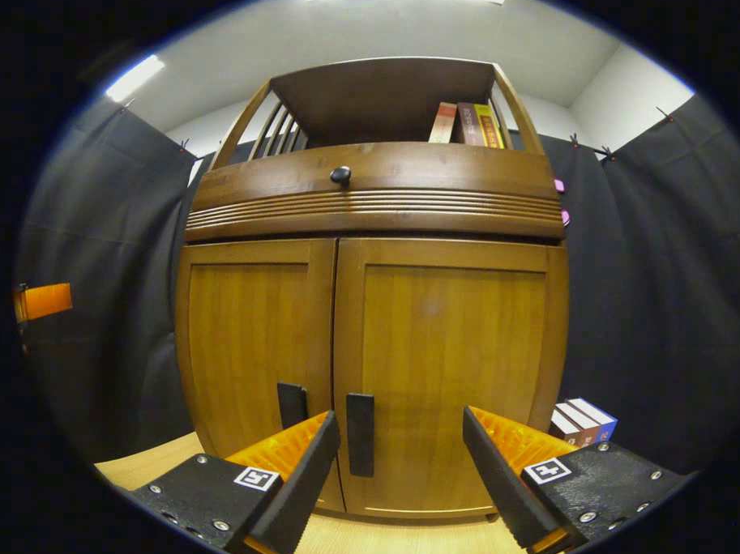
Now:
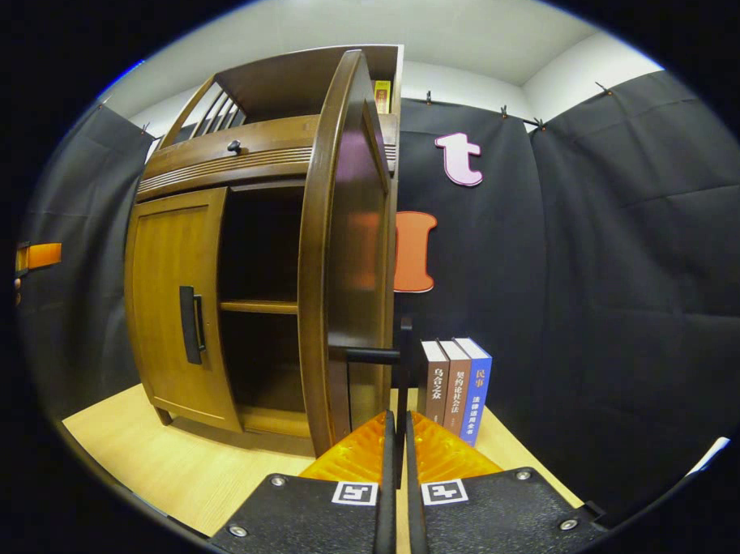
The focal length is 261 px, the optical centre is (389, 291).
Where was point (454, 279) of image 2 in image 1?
hidden
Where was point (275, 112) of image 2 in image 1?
[347, 134]
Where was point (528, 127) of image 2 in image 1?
[599, 157]
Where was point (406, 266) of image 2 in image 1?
hidden
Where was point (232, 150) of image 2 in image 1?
[336, 182]
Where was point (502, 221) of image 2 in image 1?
[592, 265]
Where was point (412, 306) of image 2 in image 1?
hidden
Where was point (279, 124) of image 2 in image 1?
[395, 154]
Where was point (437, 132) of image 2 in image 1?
hidden
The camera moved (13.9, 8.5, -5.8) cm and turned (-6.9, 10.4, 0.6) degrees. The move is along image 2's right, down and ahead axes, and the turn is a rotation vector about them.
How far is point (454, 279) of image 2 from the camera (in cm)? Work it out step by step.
Same point in image 1: hidden, so can't triangulate
Depth ≈ 77.0 cm
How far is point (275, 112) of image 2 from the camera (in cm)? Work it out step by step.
Same point in image 1: (347, 134)
Lens distortion: too large to triangulate
Depth ≈ 66.4 cm
